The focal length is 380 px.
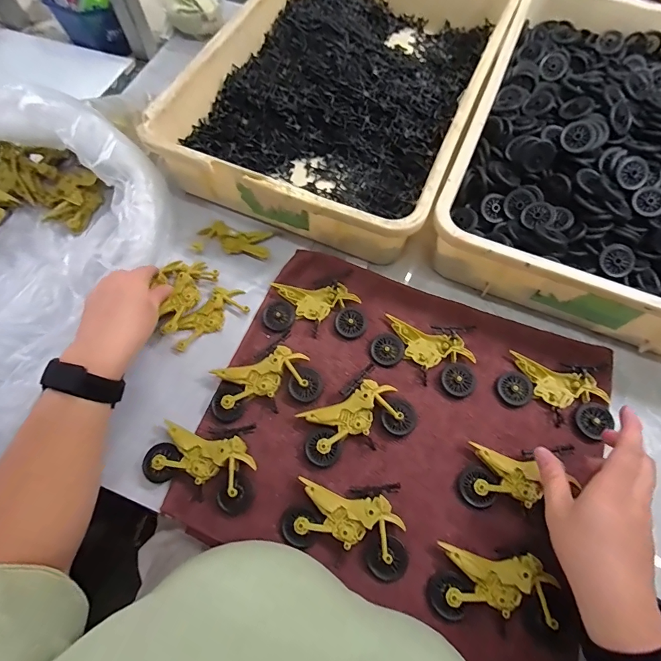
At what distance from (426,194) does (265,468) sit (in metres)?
0.335

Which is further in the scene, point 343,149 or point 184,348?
point 343,149

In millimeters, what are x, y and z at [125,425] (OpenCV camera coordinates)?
(-221, 102, 414)

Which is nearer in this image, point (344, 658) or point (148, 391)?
point (344, 658)

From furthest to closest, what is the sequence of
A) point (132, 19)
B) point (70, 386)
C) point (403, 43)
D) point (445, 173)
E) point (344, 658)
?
point (403, 43) > point (132, 19) > point (445, 173) > point (70, 386) > point (344, 658)

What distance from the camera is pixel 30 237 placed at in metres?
0.505

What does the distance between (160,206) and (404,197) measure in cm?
30.5

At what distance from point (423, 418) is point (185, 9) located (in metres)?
0.733

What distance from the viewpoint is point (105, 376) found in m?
0.343

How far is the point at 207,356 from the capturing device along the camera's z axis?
17.50 inches

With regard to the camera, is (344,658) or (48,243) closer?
(344,658)

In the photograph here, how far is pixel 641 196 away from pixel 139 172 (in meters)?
0.591

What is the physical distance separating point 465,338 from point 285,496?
0.865ft

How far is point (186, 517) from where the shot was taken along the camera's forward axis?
373mm

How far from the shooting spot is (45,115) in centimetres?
45.2

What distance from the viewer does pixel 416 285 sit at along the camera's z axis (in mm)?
479

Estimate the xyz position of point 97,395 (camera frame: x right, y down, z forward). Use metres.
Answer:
(-0.209, 0.059, 0.345)

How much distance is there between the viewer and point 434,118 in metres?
0.526

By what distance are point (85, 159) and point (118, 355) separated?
0.255 metres

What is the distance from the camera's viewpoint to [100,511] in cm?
76.0

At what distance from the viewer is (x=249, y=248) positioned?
1.599ft

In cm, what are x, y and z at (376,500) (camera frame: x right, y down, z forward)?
(4.4, 16.2, 36.7)

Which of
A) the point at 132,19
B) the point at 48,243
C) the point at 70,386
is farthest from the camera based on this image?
the point at 132,19
